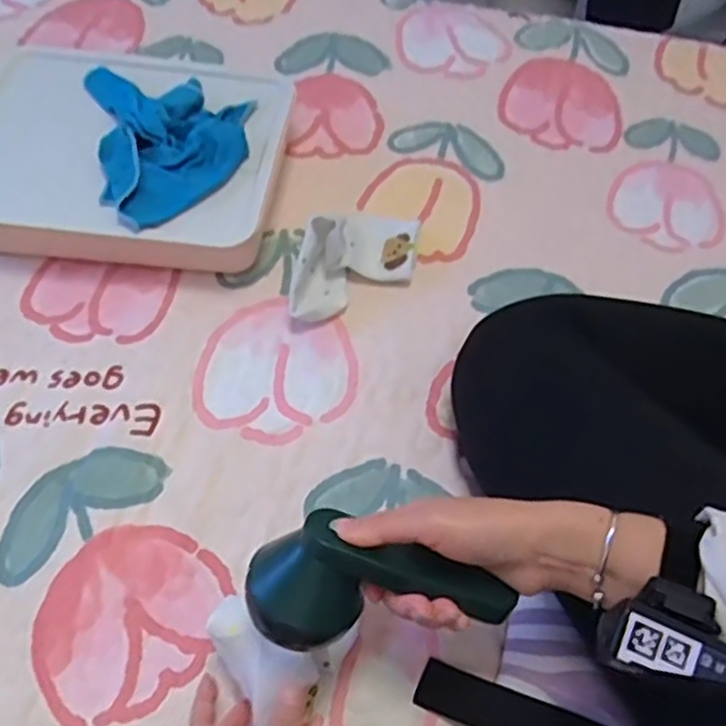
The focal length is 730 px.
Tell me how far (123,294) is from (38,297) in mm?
80

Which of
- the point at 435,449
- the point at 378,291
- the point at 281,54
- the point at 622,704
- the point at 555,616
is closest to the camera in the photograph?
the point at 622,704

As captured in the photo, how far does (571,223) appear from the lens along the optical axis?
0.73 m

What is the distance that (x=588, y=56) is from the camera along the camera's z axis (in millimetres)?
864

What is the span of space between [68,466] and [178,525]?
10.7 cm

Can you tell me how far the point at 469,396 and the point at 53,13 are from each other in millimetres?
747

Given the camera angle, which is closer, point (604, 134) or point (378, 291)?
point (378, 291)

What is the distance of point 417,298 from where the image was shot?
689mm

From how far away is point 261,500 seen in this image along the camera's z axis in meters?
0.59

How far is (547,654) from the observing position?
1.652 ft

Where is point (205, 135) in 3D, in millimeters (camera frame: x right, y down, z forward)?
(-143, -207, 669)

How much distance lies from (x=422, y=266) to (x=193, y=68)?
12.54 inches

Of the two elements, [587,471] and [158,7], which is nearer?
[587,471]

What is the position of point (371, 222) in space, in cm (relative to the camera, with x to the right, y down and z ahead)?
(0.8, -13.8, 71.3)

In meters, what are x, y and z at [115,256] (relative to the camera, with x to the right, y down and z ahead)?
(-0.238, -0.102, 0.713)

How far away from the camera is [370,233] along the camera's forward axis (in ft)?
2.32

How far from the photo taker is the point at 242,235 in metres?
0.66

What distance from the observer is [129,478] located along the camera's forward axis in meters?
0.60

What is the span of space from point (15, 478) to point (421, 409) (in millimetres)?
336

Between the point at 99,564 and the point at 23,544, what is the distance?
0.208 ft

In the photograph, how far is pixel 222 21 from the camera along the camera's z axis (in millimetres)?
905

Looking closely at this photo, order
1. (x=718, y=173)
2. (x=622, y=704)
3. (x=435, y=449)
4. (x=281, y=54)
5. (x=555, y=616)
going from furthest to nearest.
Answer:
(x=281, y=54)
(x=718, y=173)
(x=435, y=449)
(x=555, y=616)
(x=622, y=704)

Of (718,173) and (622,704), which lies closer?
(622,704)
